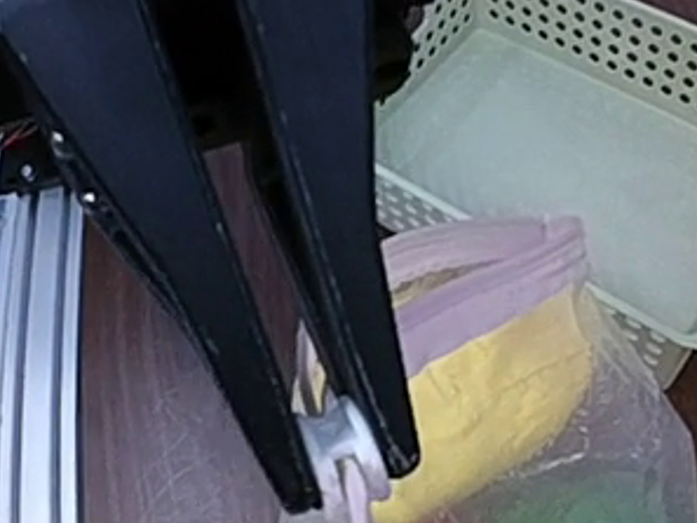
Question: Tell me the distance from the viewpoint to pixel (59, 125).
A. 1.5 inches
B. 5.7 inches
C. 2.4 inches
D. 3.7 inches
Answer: D

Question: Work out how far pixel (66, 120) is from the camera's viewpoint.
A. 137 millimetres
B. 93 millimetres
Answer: B

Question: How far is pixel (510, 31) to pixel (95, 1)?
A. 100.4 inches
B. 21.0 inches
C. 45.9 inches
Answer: B

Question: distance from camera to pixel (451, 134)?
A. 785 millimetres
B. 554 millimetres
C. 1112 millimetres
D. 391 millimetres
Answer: B

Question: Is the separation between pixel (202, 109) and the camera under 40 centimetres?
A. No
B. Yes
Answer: B

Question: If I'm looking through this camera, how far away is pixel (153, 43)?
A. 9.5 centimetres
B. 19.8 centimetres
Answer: A

